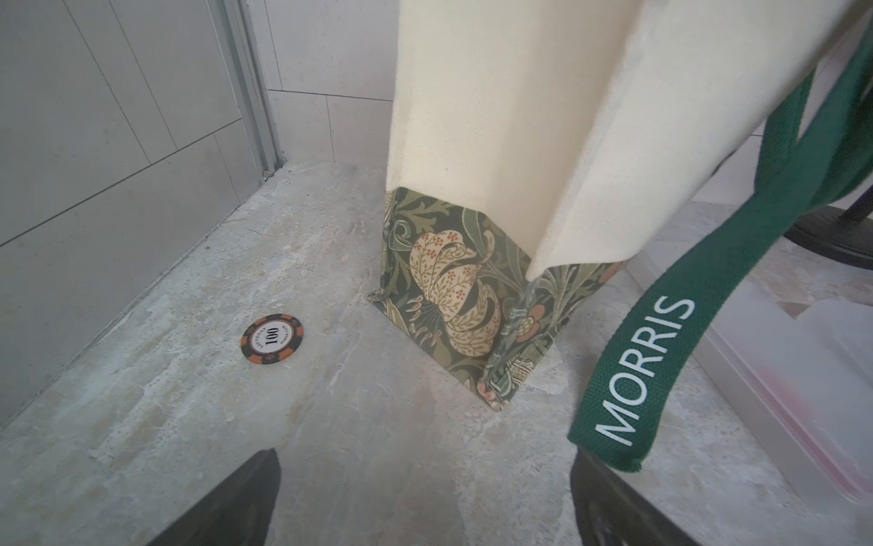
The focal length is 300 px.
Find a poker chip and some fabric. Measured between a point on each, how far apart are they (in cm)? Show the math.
Poker chip: pixel (271, 340), depth ≈ 20.4 cm
Fabric: pixel (483, 319), depth ≈ 17.6 cm
Offset across the image ≈ 13.7 cm
Depth offset = 20.4 - 17.6 = 2.8 cm
Distance = √(offset across the image² + depth offset²) = √(13.7² + 2.8²) = 14.0 cm
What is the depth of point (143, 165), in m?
0.29
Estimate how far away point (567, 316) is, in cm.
17.2
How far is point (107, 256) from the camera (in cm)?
26.4
